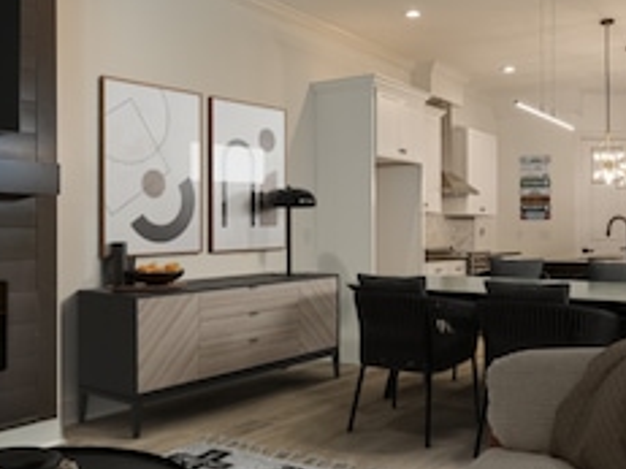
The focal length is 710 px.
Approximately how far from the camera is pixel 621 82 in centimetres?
791

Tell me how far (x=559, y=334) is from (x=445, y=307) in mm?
816

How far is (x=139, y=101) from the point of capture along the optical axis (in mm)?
4491

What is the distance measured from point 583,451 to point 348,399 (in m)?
2.79

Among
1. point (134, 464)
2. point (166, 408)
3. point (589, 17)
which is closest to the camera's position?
point (134, 464)

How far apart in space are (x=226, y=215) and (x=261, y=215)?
345 millimetres

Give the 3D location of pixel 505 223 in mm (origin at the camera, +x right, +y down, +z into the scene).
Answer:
(2552, -140, 9110)

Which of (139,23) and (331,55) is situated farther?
(331,55)

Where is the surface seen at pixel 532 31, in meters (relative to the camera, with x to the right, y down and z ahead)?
(1.93, -1.77, 6.04)

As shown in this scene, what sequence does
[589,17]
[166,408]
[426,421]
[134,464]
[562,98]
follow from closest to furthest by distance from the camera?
[134,464]
[426,421]
[166,408]
[589,17]
[562,98]

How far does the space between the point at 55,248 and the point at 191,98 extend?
1.49 meters

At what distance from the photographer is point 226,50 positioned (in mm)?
5118

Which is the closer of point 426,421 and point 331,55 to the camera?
point 426,421

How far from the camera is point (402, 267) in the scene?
21.2ft

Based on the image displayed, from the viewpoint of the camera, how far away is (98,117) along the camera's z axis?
430 cm

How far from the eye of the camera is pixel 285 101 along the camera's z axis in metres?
5.61

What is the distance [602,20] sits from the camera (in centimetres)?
566

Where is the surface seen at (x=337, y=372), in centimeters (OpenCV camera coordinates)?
(20, 104, 532)

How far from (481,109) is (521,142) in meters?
0.71

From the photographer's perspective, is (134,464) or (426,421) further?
(426,421)

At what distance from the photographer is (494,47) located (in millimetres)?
6583

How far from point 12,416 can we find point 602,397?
2882mm

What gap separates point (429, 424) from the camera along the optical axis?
3591 mm
